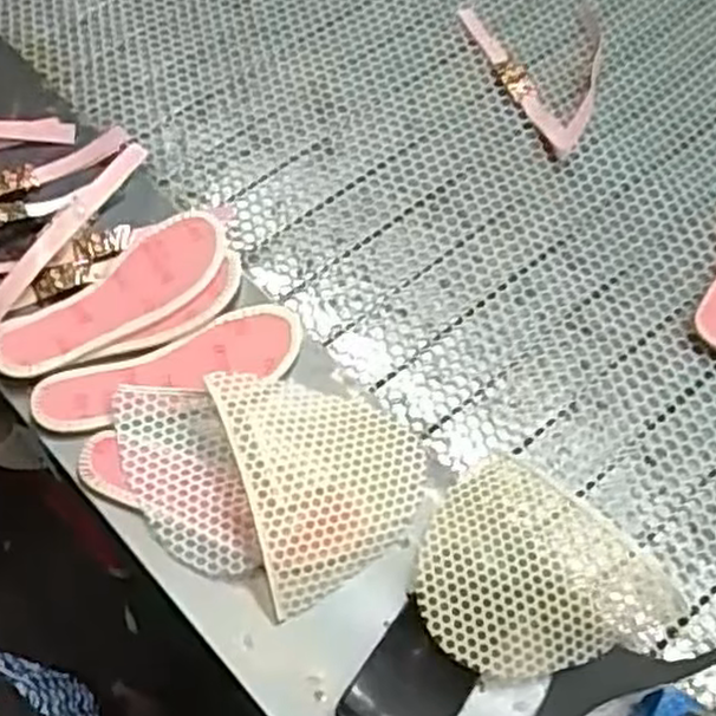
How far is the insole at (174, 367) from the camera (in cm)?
76.1
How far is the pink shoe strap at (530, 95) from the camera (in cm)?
96.3
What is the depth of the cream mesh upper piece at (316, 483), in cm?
71.4
